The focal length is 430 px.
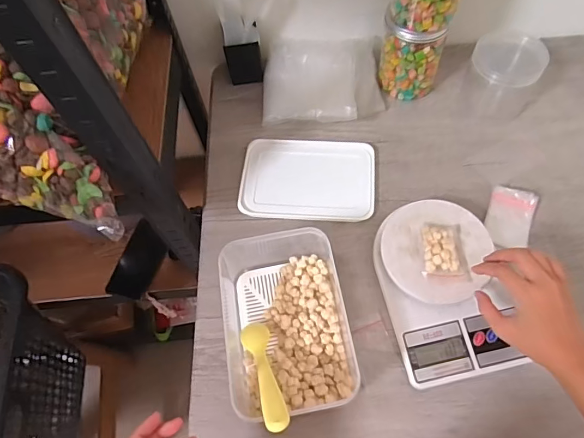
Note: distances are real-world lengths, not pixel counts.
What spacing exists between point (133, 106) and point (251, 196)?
19.6 cm

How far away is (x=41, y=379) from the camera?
2.033 ft

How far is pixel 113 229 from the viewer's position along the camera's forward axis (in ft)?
1.559

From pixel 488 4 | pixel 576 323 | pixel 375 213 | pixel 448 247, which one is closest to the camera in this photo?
pixel 576 323

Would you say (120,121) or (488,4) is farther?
(488,4)

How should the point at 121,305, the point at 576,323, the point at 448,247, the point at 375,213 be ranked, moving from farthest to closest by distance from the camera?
1. the point at 121,305
2. the point at 375,213
3. the point at 448,247
4. the point at 576,323

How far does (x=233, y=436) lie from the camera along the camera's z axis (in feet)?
1.579

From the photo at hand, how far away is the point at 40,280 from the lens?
0.968 m

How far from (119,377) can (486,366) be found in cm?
97.4

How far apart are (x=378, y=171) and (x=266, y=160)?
0.538 feet

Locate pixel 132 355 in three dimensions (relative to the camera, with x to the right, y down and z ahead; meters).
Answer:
(-0.422, 0.363, 1.183)

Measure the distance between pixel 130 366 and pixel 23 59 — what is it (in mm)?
1004

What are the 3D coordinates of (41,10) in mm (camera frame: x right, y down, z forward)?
(-179, -149, 316)

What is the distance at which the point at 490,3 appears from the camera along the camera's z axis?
687 millimetres

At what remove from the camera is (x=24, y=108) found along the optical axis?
0.418 m

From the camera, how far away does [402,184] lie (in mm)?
615

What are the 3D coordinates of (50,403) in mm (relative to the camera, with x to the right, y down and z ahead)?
(-346, 265, 646)

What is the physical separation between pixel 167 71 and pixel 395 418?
1.766 feet

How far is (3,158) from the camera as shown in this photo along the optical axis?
1.374 feet

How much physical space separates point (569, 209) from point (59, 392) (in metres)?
0.782

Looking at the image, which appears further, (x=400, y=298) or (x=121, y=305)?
(x=121, y=305)

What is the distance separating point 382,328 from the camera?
1.704 ft

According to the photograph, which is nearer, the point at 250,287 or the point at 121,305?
the point at 250,287
